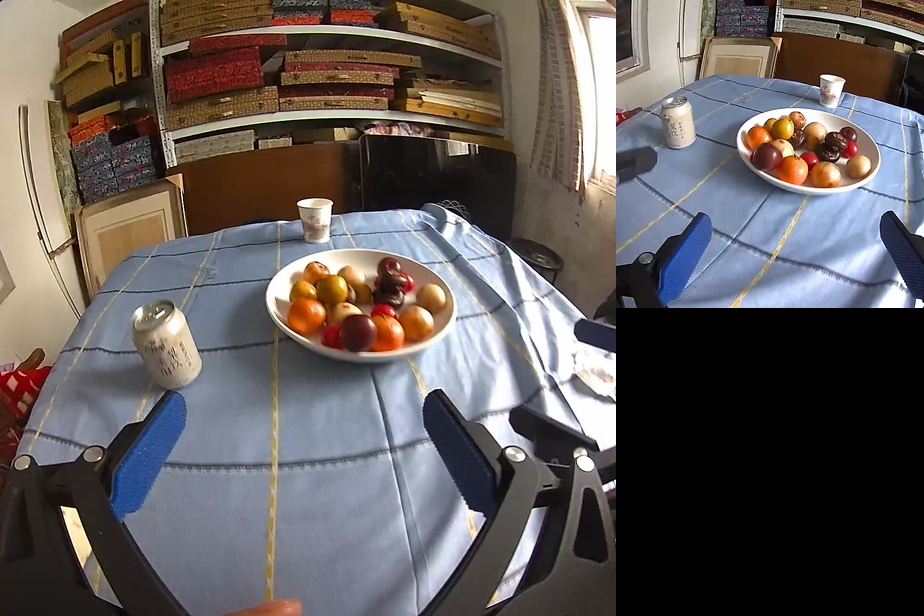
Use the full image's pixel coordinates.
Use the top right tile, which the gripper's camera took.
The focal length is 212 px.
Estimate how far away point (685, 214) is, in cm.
25.2
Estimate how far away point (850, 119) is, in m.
0.545
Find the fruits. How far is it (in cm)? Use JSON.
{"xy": [810, 159], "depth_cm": 32.5}
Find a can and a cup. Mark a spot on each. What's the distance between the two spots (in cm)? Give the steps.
Can: pixel (678, 123), depth ≈ 33.3 cm
Cup: pixel (831, 90), depth ≈ 55.9 cm
Difference across the image ≈ 33.1 cm
Depth difference = 55.9 - 33.3 = 22.6 cm
Distance = sqrt(difference across the image^2 + depth difference^2) = sqrt(33.1^2 + 22.6^2) = 40.1 cm
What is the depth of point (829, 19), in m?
1.210
